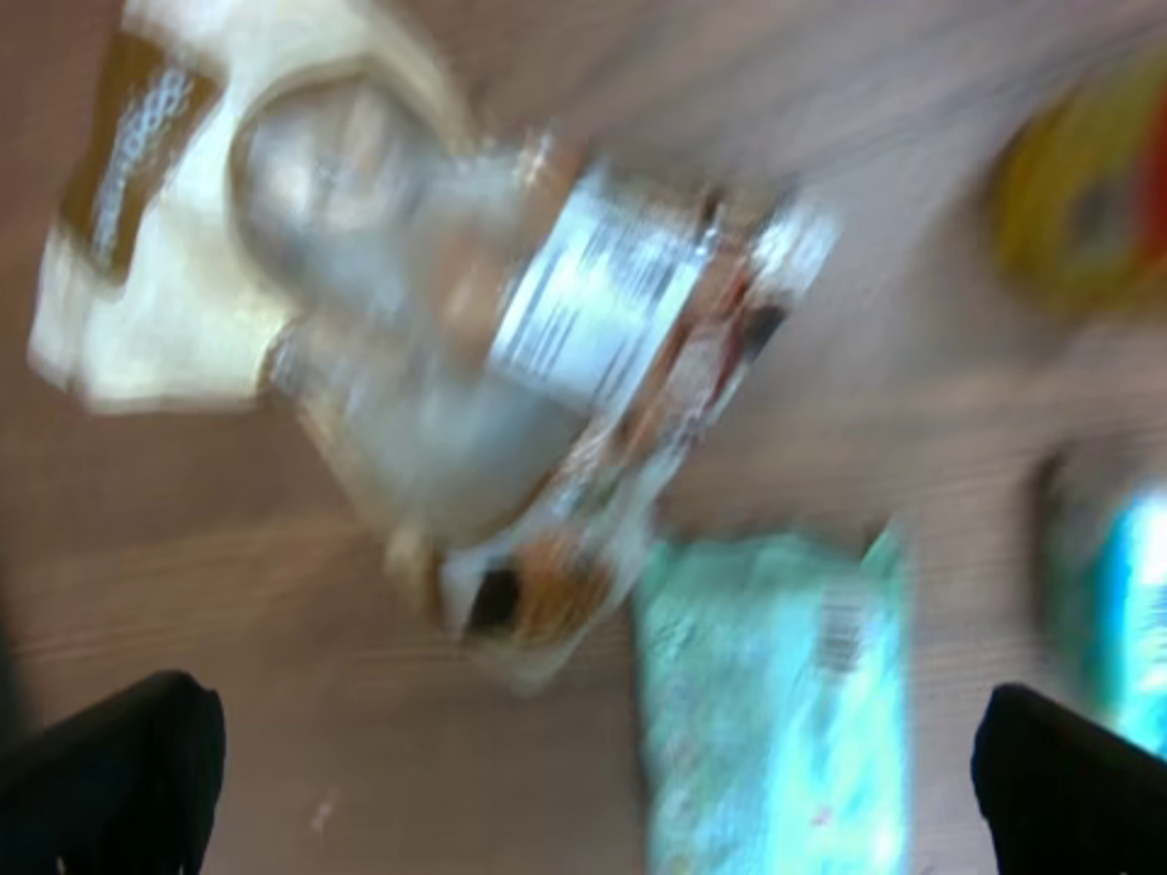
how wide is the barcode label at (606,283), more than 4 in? No
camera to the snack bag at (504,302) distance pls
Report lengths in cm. 21.0
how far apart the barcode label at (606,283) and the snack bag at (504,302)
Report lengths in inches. 1.1
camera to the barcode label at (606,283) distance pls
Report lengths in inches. 8.0
